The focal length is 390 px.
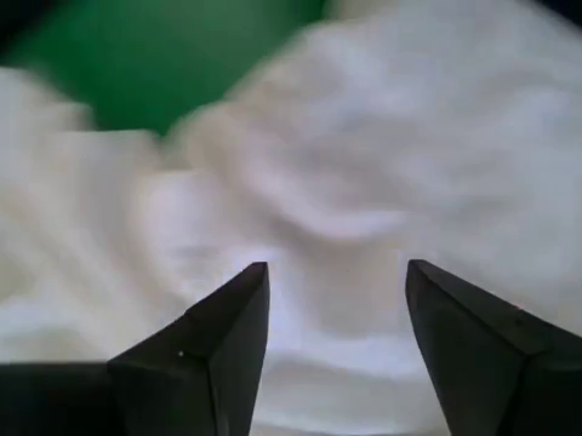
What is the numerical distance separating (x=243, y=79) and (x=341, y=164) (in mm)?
114

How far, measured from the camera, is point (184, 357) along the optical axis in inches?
2.29

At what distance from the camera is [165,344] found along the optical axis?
0.206ft

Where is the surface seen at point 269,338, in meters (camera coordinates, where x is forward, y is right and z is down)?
(0.204, -0.011, 0.062)

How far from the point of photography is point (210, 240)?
232 mm

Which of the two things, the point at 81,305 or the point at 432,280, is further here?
the point at 81,305

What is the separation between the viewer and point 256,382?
0.283 feet

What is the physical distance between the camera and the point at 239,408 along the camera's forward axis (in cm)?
7.3

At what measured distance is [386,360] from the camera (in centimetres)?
17.9

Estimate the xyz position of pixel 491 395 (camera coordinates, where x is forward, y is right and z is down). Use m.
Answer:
(0.066, 0.035, 0.031)

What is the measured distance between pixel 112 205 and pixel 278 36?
16.9cm

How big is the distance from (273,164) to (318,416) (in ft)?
0.440

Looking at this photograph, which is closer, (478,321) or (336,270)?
(478,321)

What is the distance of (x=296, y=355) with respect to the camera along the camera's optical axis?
196 millimetres

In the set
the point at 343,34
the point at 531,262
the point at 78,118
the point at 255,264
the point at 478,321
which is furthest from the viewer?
the point at 78,118

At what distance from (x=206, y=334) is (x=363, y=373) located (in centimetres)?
13.7

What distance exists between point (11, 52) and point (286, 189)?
0.385 meters

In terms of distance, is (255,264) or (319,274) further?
(319,274)

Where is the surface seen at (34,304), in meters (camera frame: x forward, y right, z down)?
(0.276, -0.179, 0.061)

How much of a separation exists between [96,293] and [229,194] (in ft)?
0.370

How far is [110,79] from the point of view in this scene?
338 mm

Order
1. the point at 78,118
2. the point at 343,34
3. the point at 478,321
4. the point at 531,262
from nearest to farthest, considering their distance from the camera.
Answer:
the point at 478,321
the point at 531,262
the point at 343,34
the point at 78,118

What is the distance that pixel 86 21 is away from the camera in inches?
15.11
